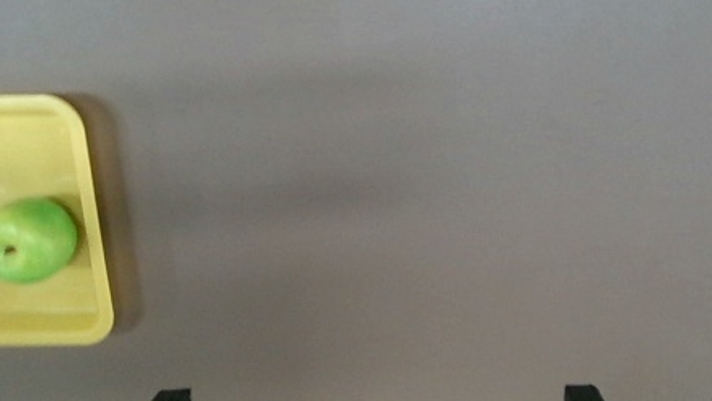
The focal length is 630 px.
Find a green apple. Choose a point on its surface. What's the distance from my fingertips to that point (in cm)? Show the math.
Where the fingertips would meet: at (379, 398), depth ≈ 16.4 cm
Green apple: at (28, 243), depth ≈ 58.8 cm
Ahead = object depth − fingertip depth = 58.8 − 16.4 = 42.4 cm
Right of the fingertips ≈ -35.8 cm
Down from the fingertips ≈ 1.1 cm
Straight-line distance = √(ahead² + right² + down²) = √(42.4² + (-35.8)² + 1.1²) = 55.5 cm
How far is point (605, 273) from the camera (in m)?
0.656
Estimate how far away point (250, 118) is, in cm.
62.1
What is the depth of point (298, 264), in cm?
66.1
